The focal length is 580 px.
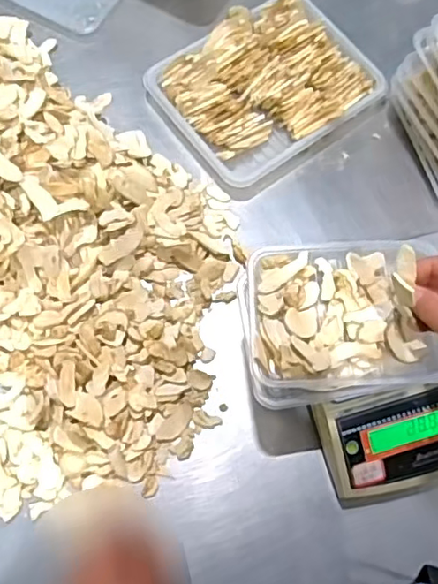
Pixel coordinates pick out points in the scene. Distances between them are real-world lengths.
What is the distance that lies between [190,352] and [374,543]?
27.8cm

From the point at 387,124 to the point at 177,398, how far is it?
44.4 cm

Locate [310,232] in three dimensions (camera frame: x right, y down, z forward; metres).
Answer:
(0.112, -0.072, 0.710)

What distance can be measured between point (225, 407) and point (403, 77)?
44.2 centimetres

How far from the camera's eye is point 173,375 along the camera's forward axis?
0.629 m

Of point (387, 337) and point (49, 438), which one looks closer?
point (387, 337)

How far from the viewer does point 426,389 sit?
0.580m

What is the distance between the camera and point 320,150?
2.460ft

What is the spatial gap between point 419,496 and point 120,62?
2.195 feet

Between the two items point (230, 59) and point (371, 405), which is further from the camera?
point (230, 59)

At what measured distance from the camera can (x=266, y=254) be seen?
556 mm

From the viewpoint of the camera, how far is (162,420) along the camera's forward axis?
0.624m

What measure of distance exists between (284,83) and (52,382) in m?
0.460

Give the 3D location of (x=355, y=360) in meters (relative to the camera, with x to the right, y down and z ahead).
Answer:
(0.123, 0.062, 0.525)

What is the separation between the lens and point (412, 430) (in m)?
0.585

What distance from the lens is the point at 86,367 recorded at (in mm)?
614

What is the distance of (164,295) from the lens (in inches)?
26.31

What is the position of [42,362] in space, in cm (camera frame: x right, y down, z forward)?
(-19.0, 7.6, 63.7)

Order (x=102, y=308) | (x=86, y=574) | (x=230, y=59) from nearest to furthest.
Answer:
(x=86, y=574)
(x=102, y=308)
(x=230, y=59)

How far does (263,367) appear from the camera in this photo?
20.54 inches

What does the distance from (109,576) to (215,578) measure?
0.417 feet

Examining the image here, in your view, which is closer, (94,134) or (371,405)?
(371,405)

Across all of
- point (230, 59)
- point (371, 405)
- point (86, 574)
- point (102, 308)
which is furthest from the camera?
point (230, 59)
